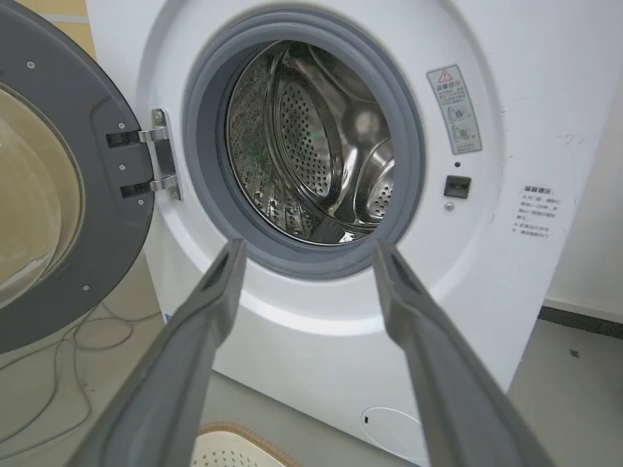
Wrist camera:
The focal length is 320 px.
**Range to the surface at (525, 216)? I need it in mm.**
285

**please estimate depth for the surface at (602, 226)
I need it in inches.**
26.8

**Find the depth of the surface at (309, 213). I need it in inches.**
31.6

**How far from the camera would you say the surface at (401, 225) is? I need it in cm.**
35.9

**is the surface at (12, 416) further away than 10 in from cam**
Yes.

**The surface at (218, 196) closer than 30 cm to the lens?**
No.

